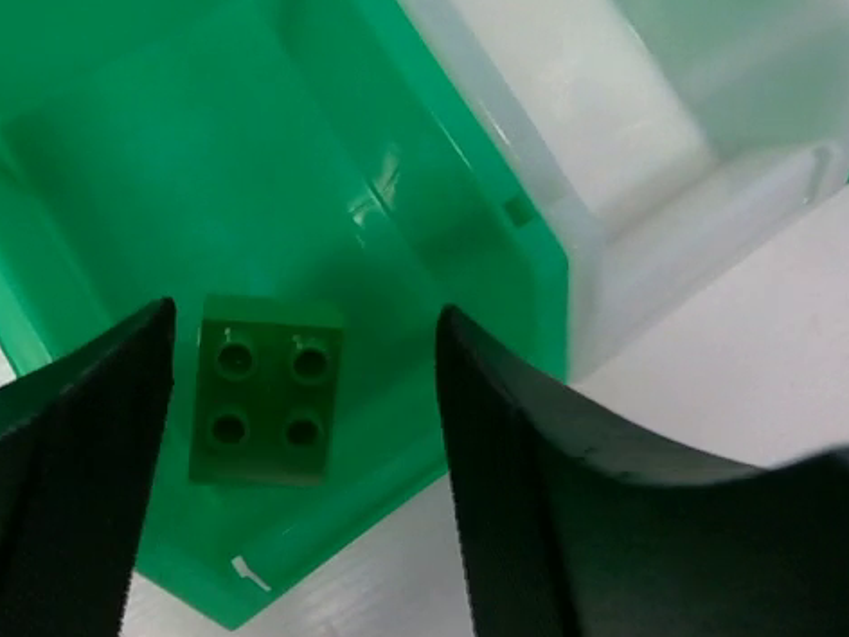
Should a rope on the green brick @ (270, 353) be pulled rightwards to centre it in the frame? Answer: yes
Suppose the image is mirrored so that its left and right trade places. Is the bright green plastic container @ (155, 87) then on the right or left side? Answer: right
